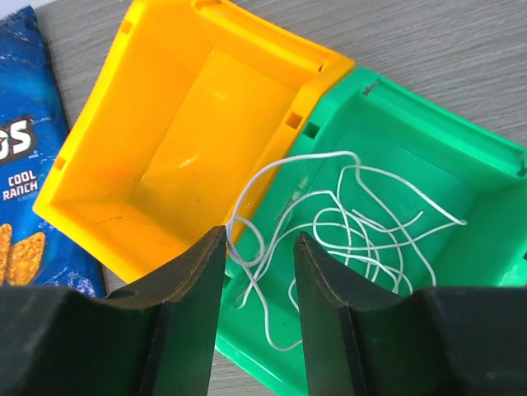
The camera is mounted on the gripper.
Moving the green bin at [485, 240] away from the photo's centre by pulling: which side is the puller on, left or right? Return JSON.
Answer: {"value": "right"}
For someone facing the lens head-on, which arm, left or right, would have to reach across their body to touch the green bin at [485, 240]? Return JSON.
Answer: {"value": "right"}
